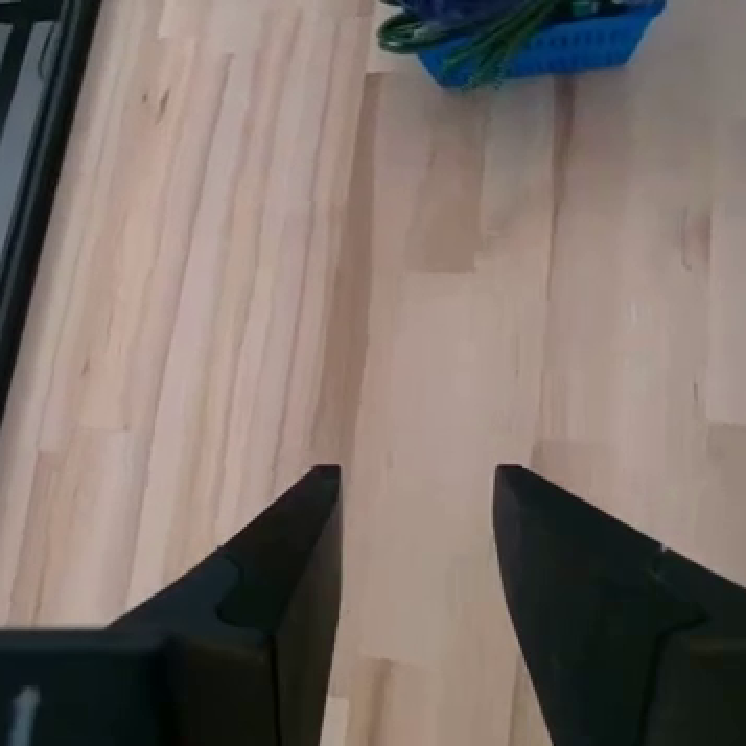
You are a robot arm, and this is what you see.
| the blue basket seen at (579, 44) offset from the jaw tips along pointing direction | 36 centimetres. |
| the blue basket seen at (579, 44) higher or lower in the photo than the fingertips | Higher. |
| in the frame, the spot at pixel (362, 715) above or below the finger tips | Below. |
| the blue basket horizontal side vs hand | Right. |
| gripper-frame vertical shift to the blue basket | Up: 11 centimetres. |
